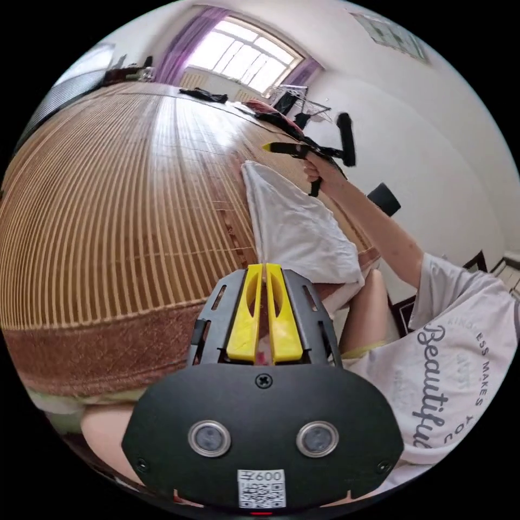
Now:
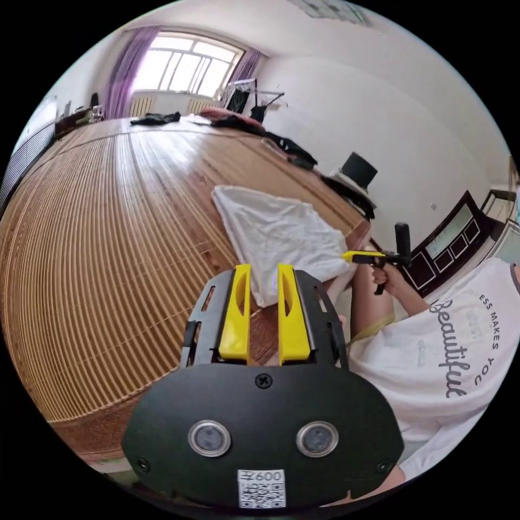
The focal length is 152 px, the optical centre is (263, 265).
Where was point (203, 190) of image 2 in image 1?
[234, 162]
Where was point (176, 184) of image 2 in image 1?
[210, 148]
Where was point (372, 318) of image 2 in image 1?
[365, 340]
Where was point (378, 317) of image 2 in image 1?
[368, 341]
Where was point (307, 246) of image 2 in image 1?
[322, 244]
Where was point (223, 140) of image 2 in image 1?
[263, 131]
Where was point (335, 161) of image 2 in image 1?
[362, 186]
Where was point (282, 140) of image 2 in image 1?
[318, 148]
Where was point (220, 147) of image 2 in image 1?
[258, 135]
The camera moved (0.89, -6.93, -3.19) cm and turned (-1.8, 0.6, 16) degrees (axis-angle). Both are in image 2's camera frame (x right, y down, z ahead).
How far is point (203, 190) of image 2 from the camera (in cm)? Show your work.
Match in image 1: (234, 162)
Lens distortion: too large to triangulate
Estimated depth ≈ 48.3 cm
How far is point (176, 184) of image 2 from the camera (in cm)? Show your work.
Match in image 1: (210, 148)
Lens distortion: too large to triangulate
Estimated depth ≈ 44.6 cm
